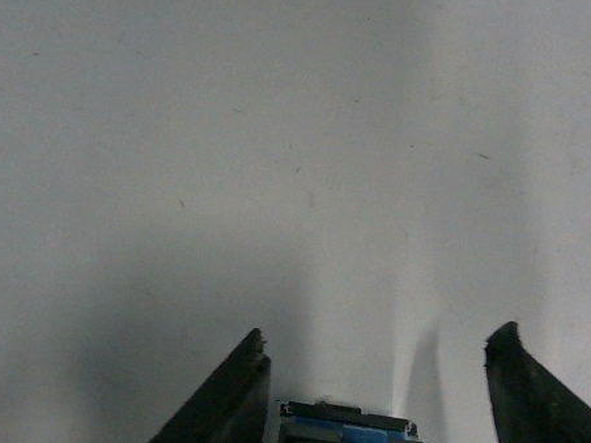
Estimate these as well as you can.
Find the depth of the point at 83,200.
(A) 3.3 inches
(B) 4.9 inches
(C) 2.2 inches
B
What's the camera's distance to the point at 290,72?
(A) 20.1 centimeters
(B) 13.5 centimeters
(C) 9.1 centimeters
B
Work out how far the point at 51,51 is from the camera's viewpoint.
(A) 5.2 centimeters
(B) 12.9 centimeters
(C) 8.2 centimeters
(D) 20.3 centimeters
B
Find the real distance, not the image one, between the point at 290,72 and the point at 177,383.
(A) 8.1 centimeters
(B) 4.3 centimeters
A
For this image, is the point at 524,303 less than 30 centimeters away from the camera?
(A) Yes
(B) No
A
